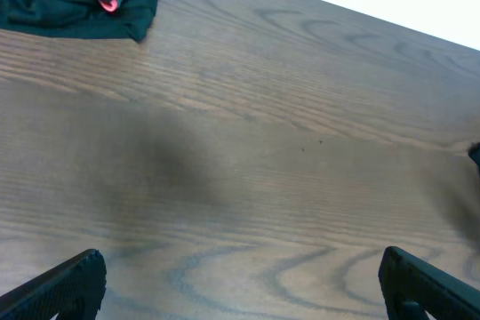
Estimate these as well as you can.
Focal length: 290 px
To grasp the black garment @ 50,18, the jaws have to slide left.
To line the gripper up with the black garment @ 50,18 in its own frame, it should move 9.4 inches left and 2.9 inches up.
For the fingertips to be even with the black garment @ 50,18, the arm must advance 13.2 inches.
